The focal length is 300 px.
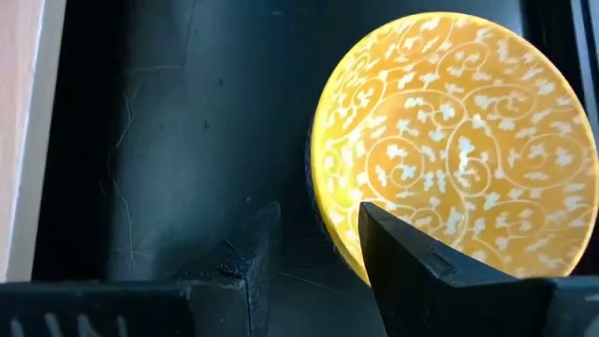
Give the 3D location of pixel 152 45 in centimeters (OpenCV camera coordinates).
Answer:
(-7.6, -6.4, 15.6)

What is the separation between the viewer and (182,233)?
0.142 m

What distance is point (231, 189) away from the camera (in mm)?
149

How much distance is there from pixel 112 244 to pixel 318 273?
9.6 centimetres

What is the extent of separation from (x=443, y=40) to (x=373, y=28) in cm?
5.6

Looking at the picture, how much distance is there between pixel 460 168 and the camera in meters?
0.166

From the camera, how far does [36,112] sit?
0.108 m

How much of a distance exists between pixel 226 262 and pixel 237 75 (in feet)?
0.395

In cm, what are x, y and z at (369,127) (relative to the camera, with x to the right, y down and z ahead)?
(3.7, -2.1, 16.1)

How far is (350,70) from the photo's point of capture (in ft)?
0.381

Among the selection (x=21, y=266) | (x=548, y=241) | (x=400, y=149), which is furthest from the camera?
(x=400, y=149)

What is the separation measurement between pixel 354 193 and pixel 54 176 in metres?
0.141

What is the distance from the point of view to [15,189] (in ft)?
0.331

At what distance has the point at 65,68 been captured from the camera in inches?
5.80

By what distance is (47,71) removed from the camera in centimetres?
11.3

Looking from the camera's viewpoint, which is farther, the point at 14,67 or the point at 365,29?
the point at 365,29

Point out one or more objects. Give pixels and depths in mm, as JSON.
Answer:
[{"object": "orange-yellow bowl", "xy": [449, 140], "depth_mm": 168}]

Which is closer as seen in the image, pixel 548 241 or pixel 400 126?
pixel 548 241
